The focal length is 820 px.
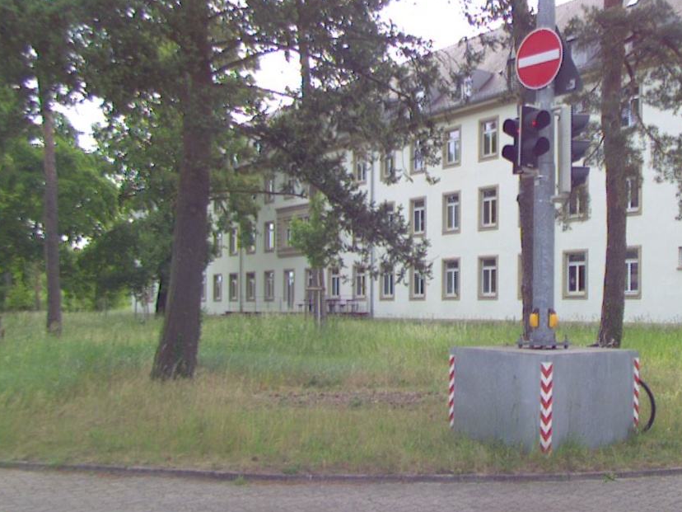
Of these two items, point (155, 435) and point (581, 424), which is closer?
point (581, 424)

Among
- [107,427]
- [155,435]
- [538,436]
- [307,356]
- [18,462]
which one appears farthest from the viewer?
[307,356]

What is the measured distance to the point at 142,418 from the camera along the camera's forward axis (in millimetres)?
9948

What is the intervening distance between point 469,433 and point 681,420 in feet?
9.23

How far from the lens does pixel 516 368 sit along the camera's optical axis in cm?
767

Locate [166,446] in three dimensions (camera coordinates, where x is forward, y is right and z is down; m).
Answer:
(8.13, -1.67, 1.79)

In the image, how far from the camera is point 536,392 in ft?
24.4

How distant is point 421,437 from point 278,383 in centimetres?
576

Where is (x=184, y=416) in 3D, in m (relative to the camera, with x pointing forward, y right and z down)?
(9.14, -1.68, 1.70)

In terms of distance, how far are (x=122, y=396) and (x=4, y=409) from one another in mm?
1445

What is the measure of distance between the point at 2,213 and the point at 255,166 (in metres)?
38.5

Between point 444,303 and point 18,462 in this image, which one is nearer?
point 18,462

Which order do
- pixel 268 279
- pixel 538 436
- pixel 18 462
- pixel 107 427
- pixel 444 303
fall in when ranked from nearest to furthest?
pixel 538 436 < pixel 18 462 < pixel 107 427 < pixel 444 303 < pixel 268 279

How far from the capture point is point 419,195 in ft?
153

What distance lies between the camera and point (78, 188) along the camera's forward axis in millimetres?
46143

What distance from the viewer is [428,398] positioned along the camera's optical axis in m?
11.2

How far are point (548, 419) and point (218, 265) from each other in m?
62.4

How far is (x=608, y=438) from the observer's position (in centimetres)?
773

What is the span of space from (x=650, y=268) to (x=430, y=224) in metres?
15.0

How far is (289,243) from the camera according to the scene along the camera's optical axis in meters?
26.7

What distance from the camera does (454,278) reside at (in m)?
44.3

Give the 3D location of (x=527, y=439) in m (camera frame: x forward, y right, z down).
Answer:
(7.49, 1.76, 1.66)
